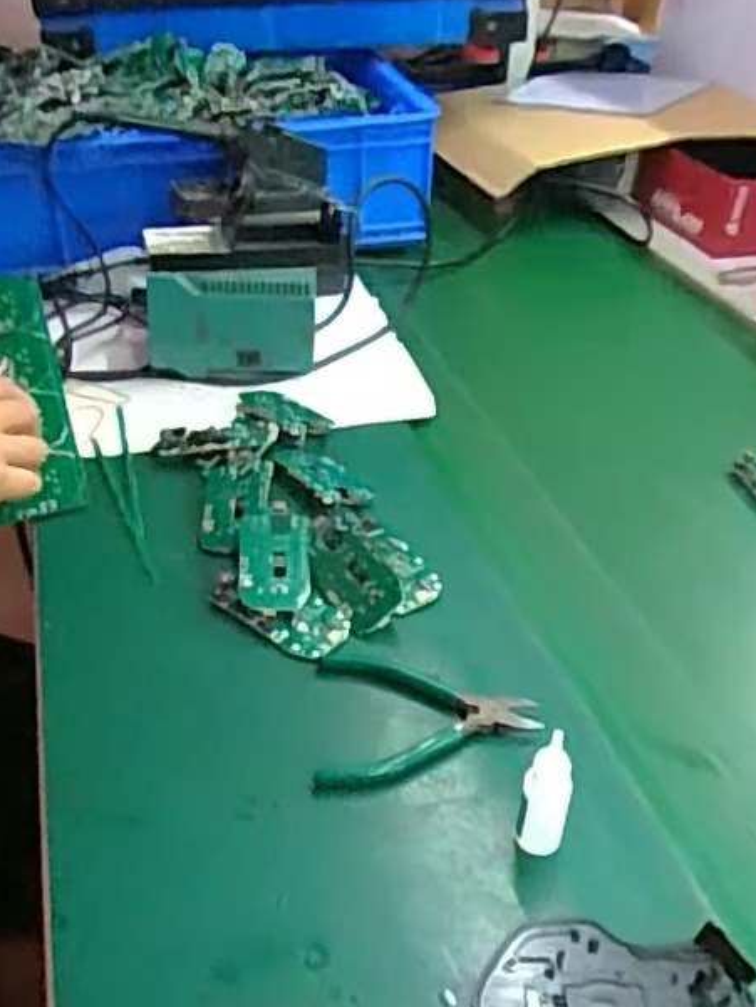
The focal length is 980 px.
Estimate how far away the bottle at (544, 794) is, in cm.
46.4
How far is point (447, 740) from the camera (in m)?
0.534
